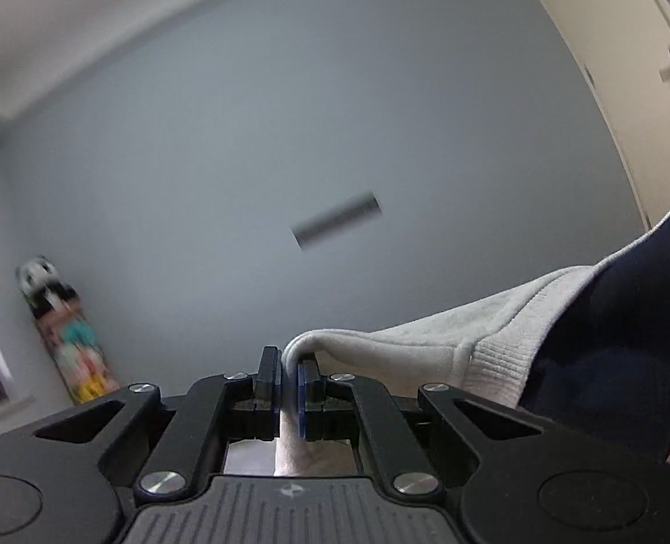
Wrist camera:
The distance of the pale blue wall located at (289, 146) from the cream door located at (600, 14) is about 169.6 cm.
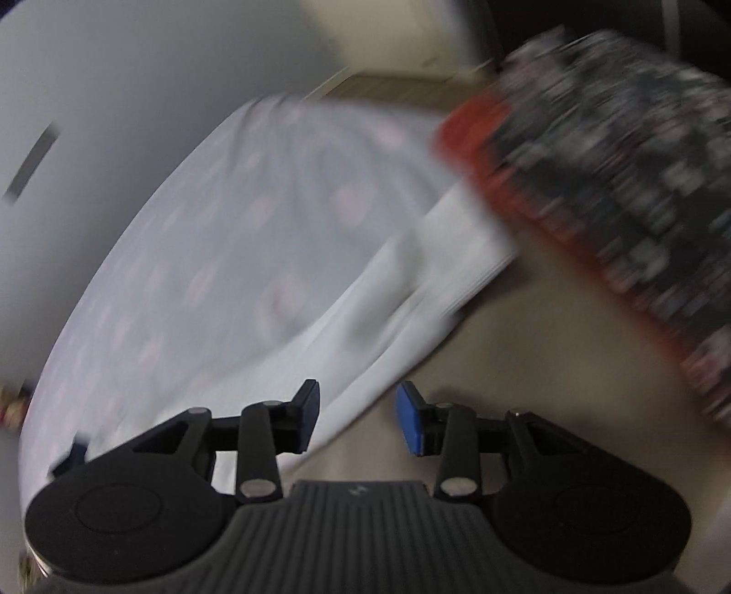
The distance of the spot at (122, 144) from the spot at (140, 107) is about 19.6 cm.
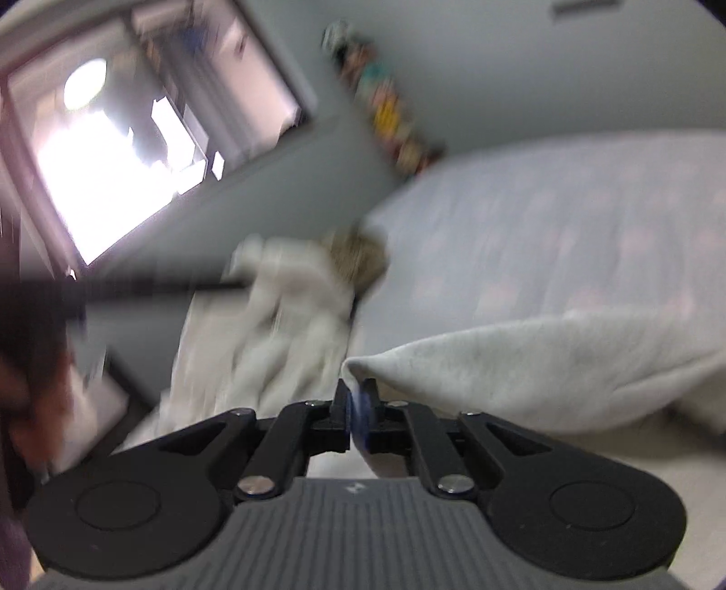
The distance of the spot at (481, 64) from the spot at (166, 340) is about 219.5 cm.
